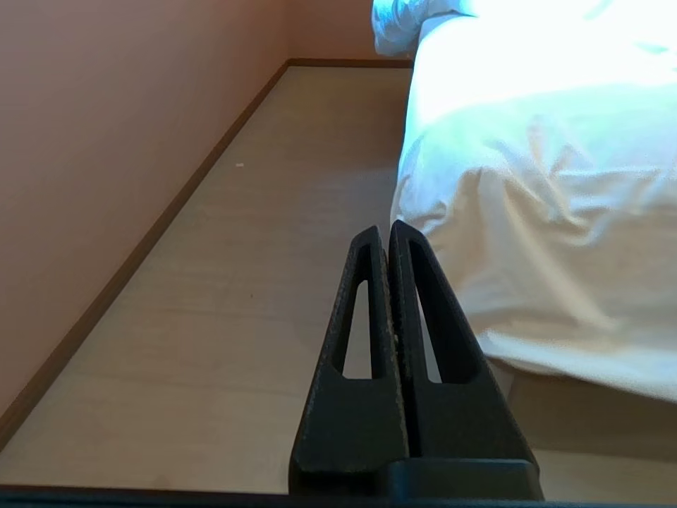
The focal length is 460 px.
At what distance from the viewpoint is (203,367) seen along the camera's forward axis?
37.28 inches

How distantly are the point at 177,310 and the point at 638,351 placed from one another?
912 mm

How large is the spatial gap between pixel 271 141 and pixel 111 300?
0.904 meters

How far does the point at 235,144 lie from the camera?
1.746 m

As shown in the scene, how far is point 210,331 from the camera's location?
1022mm

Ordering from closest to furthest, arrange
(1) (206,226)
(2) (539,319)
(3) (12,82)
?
(2) (539,319) → (3) (12,82) → (1) (206,226)

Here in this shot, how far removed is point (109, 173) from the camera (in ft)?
3.599

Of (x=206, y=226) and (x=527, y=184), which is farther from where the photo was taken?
(x=206, y=226)

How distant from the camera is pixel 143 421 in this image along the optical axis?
0.854 meters

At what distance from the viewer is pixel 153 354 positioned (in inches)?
38.50

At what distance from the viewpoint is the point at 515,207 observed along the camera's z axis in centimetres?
46.7

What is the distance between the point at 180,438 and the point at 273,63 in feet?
6.394

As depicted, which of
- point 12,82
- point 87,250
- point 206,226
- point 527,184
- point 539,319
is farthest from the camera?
point 206,226

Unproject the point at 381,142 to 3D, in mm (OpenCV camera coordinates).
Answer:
(163, -419, 1736)

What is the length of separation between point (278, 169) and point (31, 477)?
110.1 cm

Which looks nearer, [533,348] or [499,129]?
[499,129]

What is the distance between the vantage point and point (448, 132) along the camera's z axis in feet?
1.637

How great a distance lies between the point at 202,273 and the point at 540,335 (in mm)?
869

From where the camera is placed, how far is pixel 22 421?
86.0 cm

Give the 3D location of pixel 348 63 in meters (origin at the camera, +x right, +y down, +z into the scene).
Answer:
(0.056, -1.072, 2.587)

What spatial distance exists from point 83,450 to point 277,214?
78.0cm

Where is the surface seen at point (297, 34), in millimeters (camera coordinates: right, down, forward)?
(-224, -1227, 2575)
